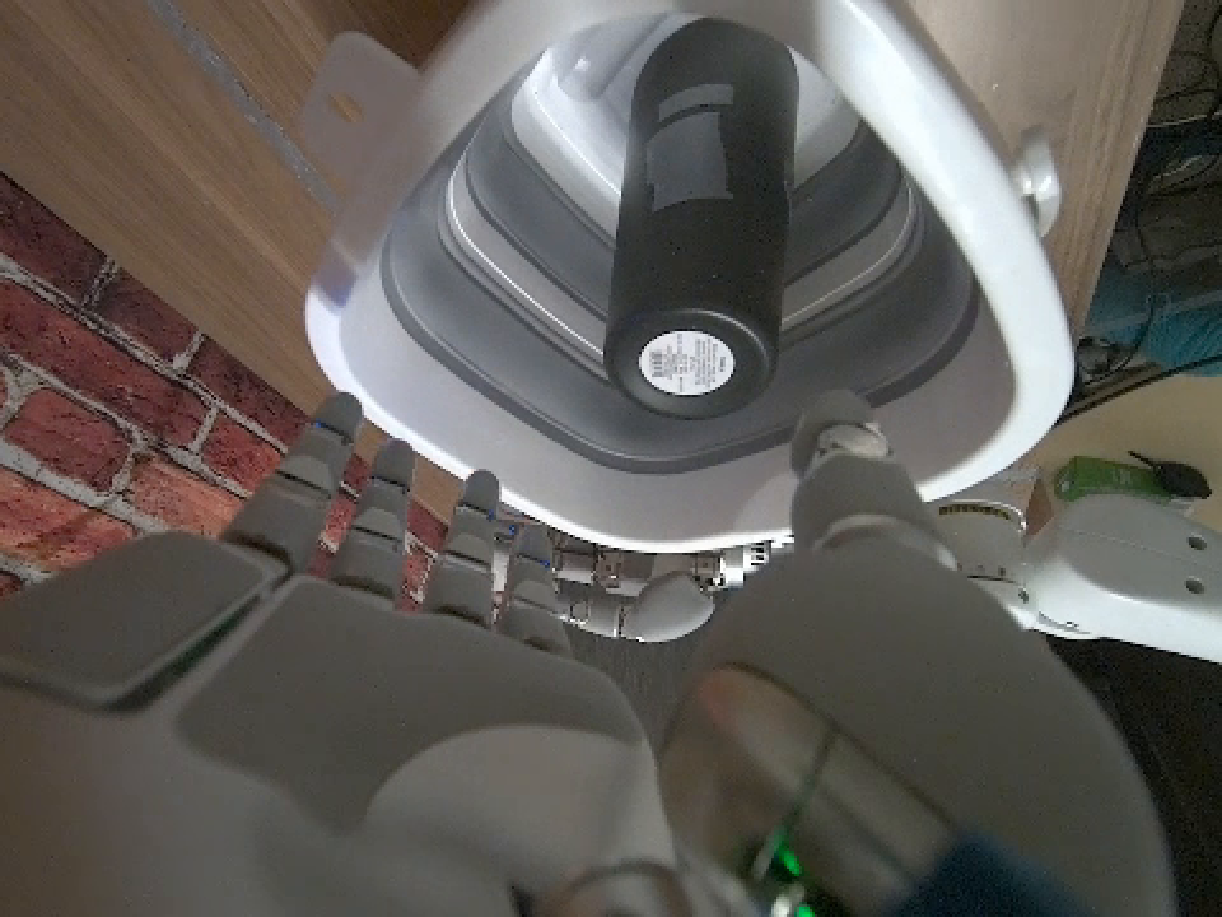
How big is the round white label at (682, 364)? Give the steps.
Real size ≈ 3.8 cm
Opposite edges: (640, 364), (734, 364)
Size in pixels = 734 - 640 = 94 px
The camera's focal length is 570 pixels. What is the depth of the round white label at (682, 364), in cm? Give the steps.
Distance = focal length × real size / size in pixels = 570 × 3.8 / 94 = 23.0 cm
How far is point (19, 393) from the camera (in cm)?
47.2
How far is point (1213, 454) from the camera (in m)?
1.15
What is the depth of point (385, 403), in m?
0.26
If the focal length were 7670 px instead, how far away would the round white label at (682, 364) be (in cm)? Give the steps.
Distance = focal length × real size / size in pixels = 7670 × 3.8 / 94 = 310.1 cm
